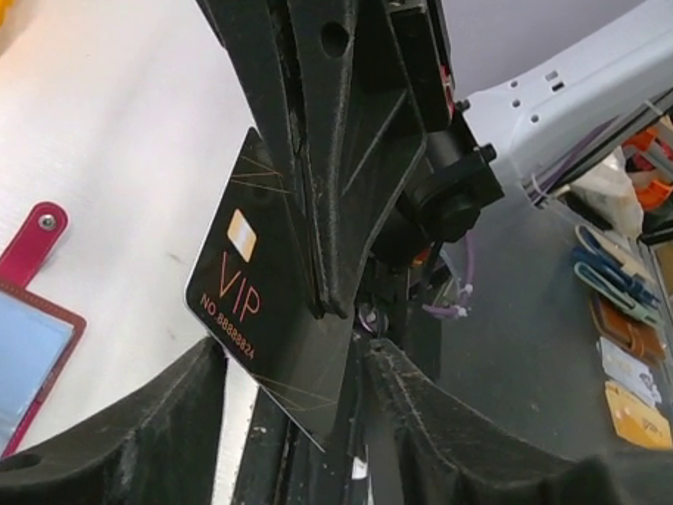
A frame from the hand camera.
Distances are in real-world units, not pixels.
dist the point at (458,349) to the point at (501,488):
51 cm
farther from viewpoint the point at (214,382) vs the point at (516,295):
the point at (516,295)
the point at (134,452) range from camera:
8 cm
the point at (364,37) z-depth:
18 cm
